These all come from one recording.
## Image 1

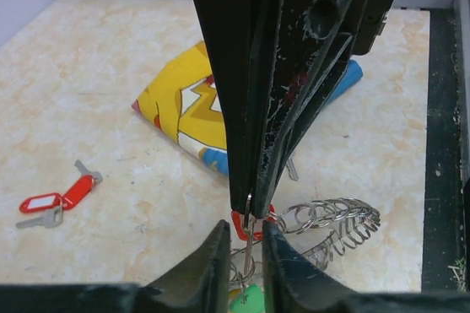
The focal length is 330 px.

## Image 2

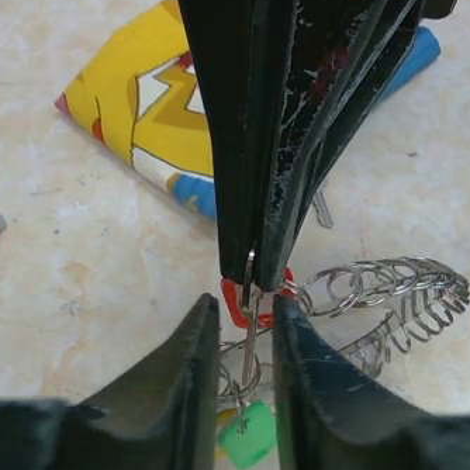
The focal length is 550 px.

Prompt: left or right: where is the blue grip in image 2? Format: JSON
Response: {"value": "right"}

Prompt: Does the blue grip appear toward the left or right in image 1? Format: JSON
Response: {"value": "right"}

